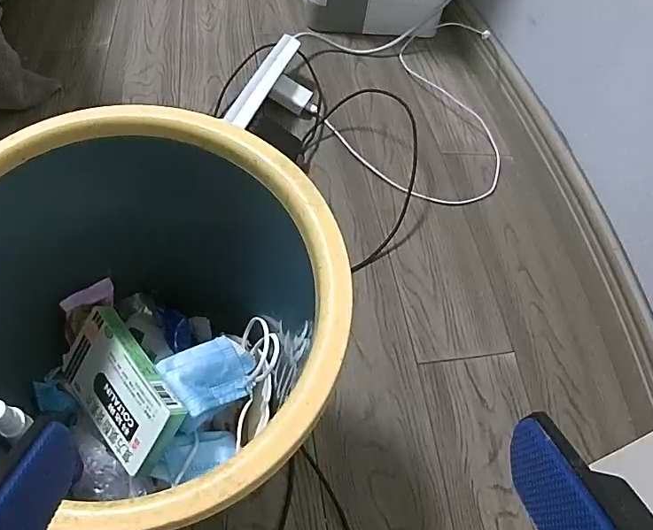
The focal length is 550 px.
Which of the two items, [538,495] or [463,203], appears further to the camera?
[463,203]

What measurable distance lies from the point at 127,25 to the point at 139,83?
7.09 inches

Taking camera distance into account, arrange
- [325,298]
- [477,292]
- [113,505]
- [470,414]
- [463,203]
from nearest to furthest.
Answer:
[113,505] < [325,298] < [470,414] < [477,292] < [463,203]

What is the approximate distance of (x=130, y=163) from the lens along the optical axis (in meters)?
0.341

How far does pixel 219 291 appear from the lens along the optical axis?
1.423 feet

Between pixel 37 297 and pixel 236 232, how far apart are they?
0.165m

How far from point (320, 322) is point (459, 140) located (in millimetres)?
570

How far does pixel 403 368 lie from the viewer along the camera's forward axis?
1.789 feet

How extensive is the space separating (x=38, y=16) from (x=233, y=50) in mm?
396

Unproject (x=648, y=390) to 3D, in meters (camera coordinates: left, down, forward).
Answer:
(-0.363, 0.138, 0.525)

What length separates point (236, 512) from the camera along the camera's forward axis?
439 mm

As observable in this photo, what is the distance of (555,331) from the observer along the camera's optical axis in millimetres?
595

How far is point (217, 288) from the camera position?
431 millimetres

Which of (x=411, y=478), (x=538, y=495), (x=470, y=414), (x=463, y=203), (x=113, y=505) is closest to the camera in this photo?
(x=538, y=495)

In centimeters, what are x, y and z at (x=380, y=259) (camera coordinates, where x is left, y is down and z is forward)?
(-6.1, -0.6, 61.9)

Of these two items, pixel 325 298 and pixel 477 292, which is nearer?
pixel 325 298

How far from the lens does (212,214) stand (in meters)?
0.367

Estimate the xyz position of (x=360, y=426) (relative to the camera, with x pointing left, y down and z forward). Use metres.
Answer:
(-0.033, 0.153, 0.503)

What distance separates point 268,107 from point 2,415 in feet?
1.801

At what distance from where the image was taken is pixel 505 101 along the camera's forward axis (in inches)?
31.08

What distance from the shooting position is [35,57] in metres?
0.754

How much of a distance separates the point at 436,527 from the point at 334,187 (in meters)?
0.412
